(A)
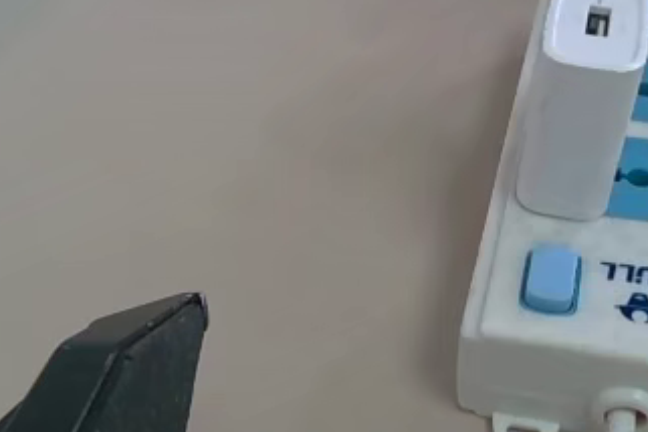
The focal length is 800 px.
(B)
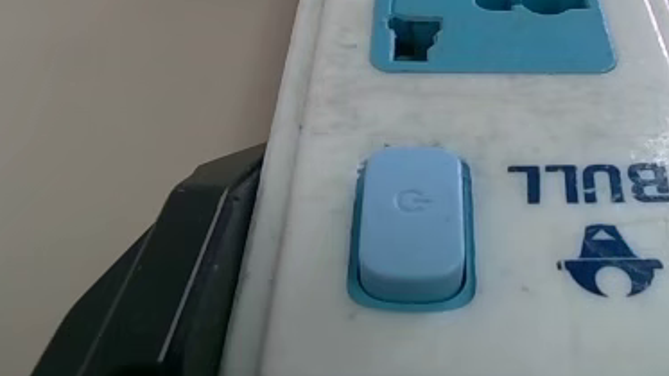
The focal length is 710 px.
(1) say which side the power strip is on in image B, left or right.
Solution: right
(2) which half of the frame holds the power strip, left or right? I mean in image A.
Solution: right
